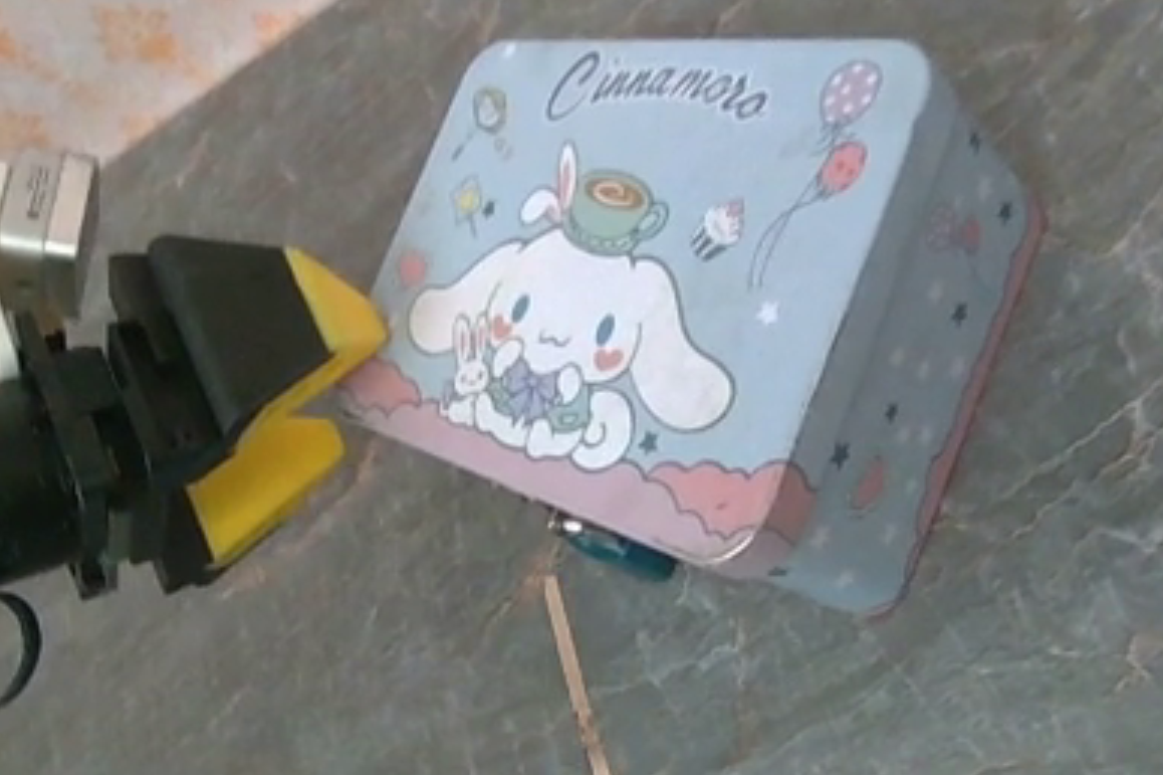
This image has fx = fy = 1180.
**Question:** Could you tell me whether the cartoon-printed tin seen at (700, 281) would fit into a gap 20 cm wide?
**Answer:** Yep

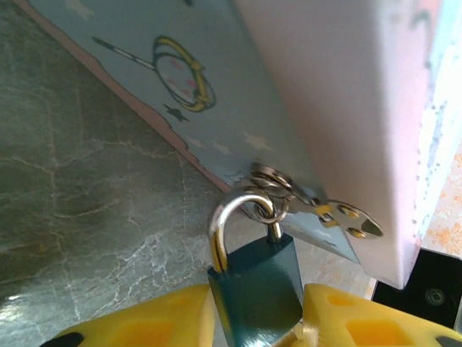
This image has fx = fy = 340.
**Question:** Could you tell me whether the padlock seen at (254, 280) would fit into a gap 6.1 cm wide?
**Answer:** Yep

